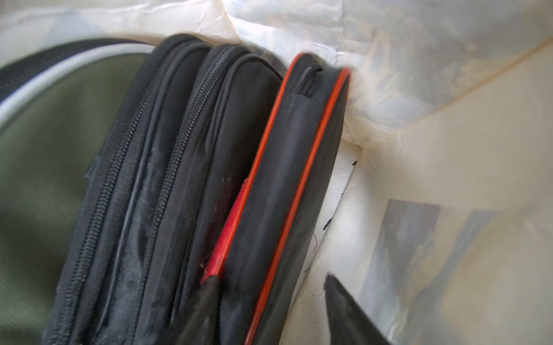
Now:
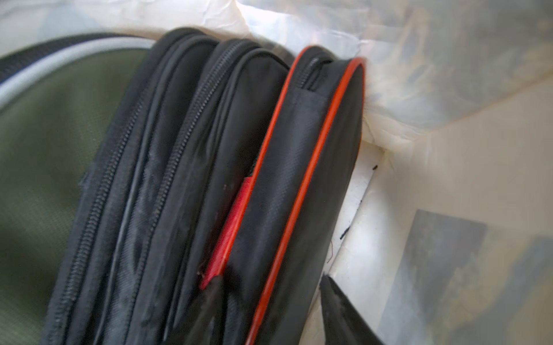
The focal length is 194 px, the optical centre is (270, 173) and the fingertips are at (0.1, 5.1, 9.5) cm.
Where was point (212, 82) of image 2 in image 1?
[208, 84]
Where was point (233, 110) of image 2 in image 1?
[228, 110]
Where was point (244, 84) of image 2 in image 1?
[236, 86]
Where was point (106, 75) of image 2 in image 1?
[112, 77]
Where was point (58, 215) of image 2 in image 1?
[66, 204]
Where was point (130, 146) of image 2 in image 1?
[135, 142]
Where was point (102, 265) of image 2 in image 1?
[109, 249]
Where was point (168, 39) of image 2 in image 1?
[167, 45]
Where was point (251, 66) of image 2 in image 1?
[242, 70]
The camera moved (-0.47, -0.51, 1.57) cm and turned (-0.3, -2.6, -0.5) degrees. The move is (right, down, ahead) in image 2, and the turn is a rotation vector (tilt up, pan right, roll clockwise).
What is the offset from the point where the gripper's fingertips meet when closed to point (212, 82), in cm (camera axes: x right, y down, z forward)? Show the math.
Match in image 1: (208, 84)
Lens distortion: small
Without the rotation = (208, 84) rotated by (0.3, 2.6, 0.5) degrees = (218, 83)
Shift in x = 218 - 212 = 6 px, too small to triangulate
Estimated depth: about 8.6 cm
Right of the camera: about -2.6 cm
Down from the camera: about -3.8 cm
Offset = (right, down, depth) - fingertips = (-2.6, -3.8, 8.6) - (0.1, 5.1, 9.5) = (-2.7, -8.9, -0.9) cm
Between the fingers? no
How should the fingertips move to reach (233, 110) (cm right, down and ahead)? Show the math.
Match in image 1: (228, 110)
Lens distortion: small
Without the rotation = (228, 110) rotated by (0.3, 2.6, 0.5) degrees = (238, 109)
Shift in x = 238 - 233 = 5 px, too small to triangulate
Estimated depth: about 8.7 cm
Right of the camera: about -1.7 cm
Down from the camera: about -2.6 cm
Offset = (right, down, depth) - fingertips = (-1.7, -2.6, 8.7) - (0.1, 5.1, 9.5) = (-1.8, -7.7, -0.8) cm
Between the fingers? no
